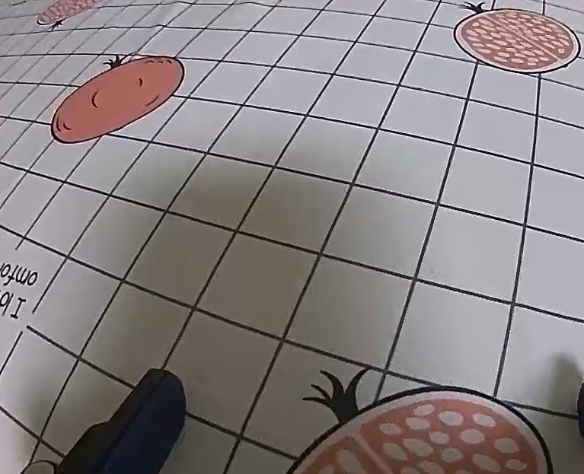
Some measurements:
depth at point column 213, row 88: 20.0 centimeters
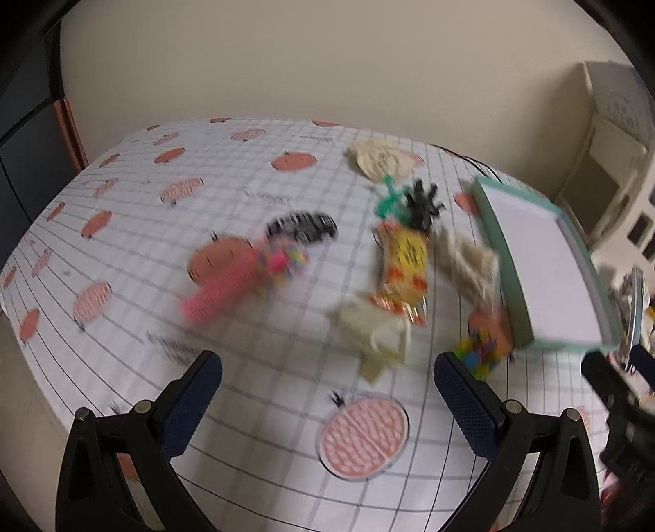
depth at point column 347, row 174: 34.9 centimeters
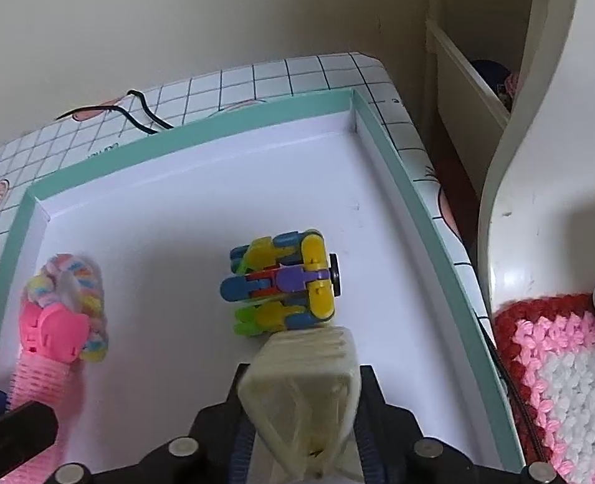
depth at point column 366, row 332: 15.6 centimeters
